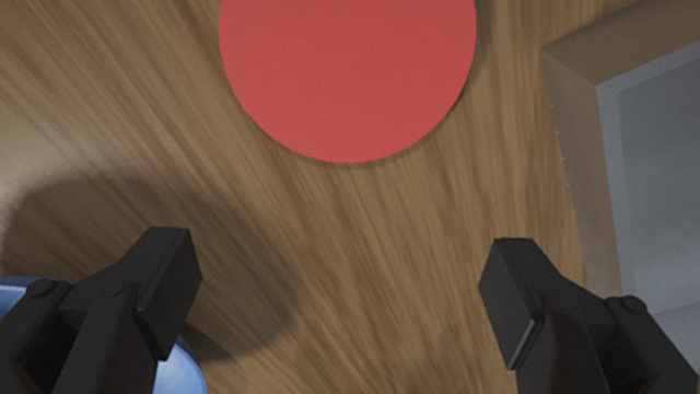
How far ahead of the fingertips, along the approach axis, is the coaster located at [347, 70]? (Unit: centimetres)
8.2 centimetres.
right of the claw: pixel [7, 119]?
Nope.
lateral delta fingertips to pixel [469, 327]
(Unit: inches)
3.6 inches to the right.
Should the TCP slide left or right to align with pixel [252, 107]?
Left.
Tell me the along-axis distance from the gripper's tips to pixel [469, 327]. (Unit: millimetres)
94 millimetres.
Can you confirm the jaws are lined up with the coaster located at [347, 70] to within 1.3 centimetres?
Nope.
